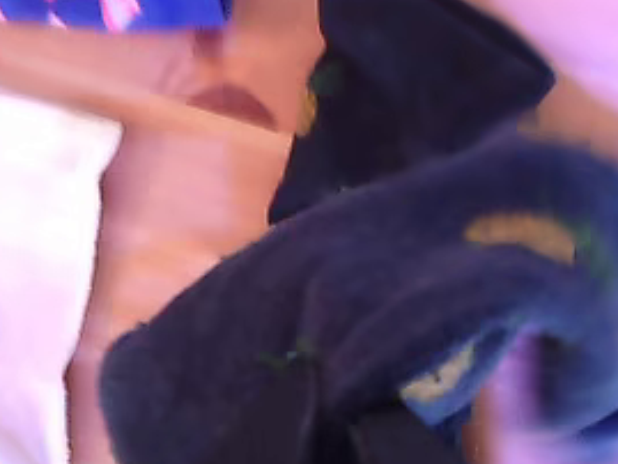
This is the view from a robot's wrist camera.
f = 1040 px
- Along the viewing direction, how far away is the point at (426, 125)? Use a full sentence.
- The distance between the lens and the point at (426, 125) is 12.1 in.
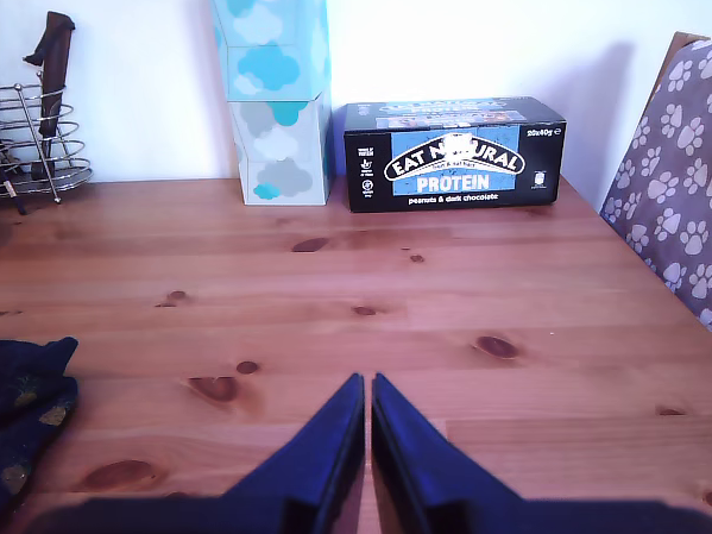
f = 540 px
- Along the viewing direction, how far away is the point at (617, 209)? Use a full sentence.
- The distance between the lens and the point at (617, 209) is 24.3 in.
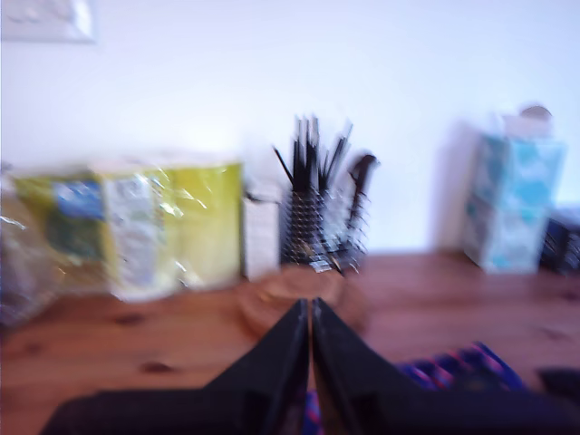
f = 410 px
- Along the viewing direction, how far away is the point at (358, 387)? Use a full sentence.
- The distance between the lens and the point at (358, 387) is 3.1 in.
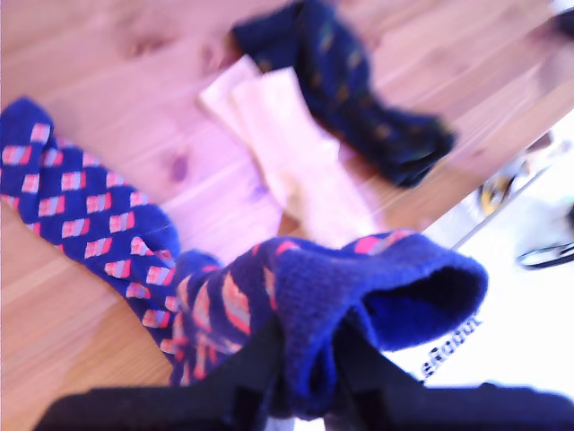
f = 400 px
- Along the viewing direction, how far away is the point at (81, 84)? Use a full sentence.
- The distance between the lens and the point at (81, 84) is 15.4 in.
